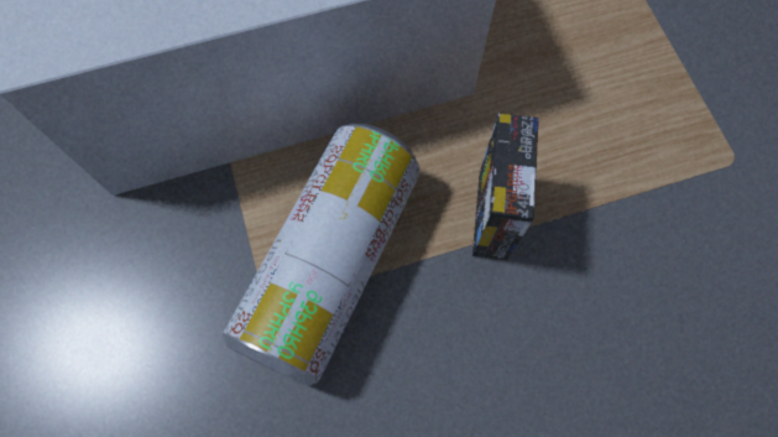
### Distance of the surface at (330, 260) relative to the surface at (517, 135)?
0.11 m

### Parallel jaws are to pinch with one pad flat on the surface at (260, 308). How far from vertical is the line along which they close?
23 deg

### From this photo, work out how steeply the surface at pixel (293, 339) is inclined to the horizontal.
25 deg

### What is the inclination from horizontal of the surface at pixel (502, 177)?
0 deg

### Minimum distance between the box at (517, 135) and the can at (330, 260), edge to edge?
0.04 m

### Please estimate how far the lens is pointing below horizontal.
69 deg

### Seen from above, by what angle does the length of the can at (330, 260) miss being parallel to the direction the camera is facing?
25 deg

